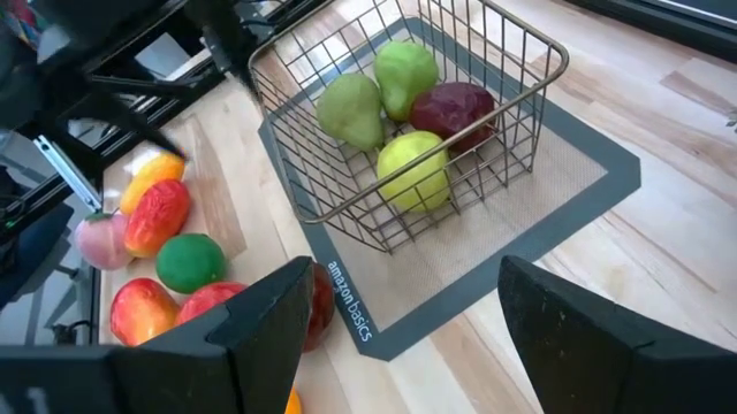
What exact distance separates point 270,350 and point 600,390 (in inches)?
2.42

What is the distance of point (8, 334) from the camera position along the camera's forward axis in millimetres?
1722

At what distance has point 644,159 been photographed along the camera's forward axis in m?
0.315

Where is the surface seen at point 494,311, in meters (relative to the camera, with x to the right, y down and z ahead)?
(0.096, 0.079, 0.301)

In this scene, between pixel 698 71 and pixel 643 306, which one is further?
pixel 698 71

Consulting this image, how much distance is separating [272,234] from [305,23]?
0.450 metres

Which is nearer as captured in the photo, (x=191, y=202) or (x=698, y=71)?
(x=698, y=71)

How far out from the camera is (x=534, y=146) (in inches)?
13.33

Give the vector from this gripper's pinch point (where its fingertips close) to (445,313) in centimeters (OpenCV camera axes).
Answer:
(4.8, 6.6, 20.7)

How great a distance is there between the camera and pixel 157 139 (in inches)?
10.14

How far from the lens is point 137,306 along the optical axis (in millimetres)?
395

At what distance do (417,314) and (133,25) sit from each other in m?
0.291

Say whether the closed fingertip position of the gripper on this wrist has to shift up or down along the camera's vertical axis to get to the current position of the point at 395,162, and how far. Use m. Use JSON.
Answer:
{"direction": "up", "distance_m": 0.063}

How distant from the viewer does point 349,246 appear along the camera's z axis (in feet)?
1.278

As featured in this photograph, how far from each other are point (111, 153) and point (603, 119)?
805 mm

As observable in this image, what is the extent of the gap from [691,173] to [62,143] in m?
0.902

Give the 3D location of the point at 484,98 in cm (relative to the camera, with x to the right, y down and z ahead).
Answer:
(10.4, -11.1, 35.9)

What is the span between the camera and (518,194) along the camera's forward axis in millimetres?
344

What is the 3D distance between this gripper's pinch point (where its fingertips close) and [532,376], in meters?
0.039

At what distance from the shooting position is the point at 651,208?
11.54 inches

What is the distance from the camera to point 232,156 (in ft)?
1.840

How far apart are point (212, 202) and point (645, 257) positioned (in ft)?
1.629

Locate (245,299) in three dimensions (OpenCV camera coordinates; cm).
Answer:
(-2.6, 1.8, 7.6)

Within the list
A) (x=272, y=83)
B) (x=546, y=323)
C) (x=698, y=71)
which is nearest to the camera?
(x=546, y=323)

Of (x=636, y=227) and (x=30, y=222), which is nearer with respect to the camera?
(x=636, y=227)

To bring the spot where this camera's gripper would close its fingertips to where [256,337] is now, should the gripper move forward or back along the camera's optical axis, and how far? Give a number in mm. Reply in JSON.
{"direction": "back", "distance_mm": 43}

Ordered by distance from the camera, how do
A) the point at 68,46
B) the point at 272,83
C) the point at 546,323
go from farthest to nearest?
the point at 272,83 → the point at 68,46 → the point at 546,323
